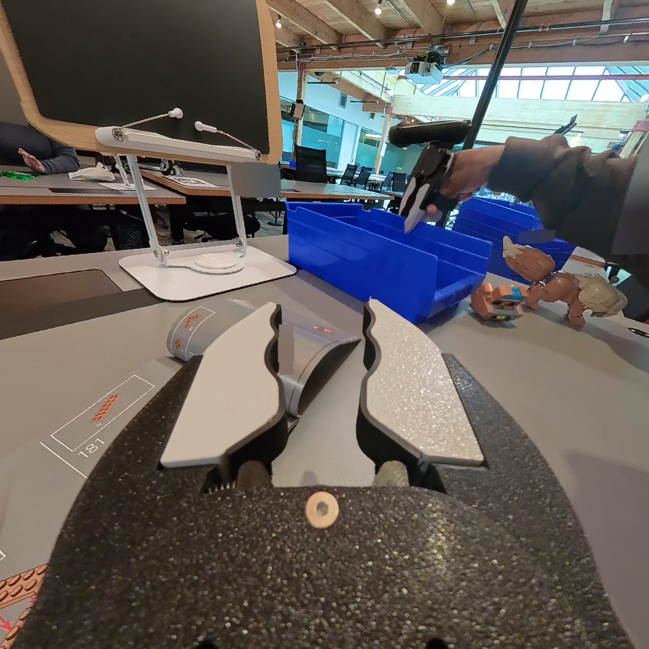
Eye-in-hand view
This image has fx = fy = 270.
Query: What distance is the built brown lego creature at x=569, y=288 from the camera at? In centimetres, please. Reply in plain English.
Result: 45.6 centimetres or so.
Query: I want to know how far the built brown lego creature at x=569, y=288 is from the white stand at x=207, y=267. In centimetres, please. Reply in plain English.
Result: About 58.5 centimetres apart.
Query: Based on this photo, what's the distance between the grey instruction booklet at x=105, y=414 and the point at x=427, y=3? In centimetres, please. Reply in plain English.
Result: 659.0 centimetres or so.
